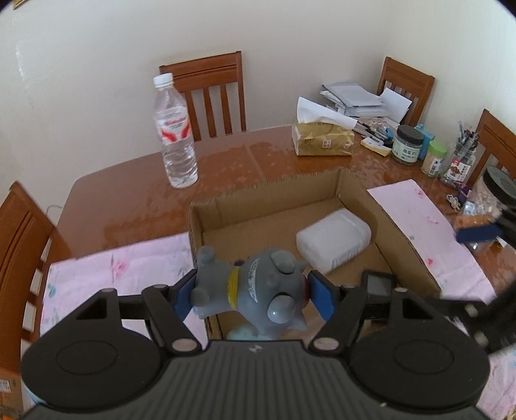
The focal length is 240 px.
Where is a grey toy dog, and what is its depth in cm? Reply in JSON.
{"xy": [267, 289], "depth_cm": 12.2}
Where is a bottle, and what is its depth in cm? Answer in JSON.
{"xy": [171, 111], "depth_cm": 35.7}
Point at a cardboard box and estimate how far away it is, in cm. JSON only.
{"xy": [244, 222], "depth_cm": 37.9}
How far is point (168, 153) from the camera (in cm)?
40.5
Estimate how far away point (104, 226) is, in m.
0.404
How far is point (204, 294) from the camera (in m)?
0.123
